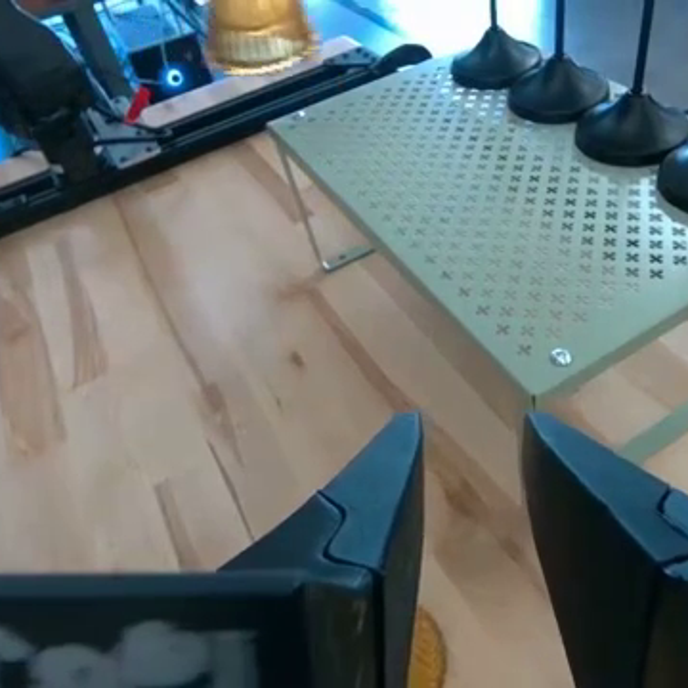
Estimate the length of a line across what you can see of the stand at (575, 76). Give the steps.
Actual size: about 4.6 cm
Endpoints: (545, 61), (606, 93)
Size in pixels = sqrt((606 - 545)^2 + (93 - 61)^2) = 69 px
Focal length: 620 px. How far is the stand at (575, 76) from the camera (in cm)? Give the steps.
Depth = focal length * actual size / size in pixels = 620 * 4.6 / 69 = 41.3 cm
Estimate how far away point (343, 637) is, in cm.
4.3
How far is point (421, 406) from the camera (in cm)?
43.5
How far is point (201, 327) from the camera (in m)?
0.520
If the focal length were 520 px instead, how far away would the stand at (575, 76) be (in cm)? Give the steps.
Depth = focal length * actual size / size in pixels = 520 * 4.6 / 69 = 34.7 cm
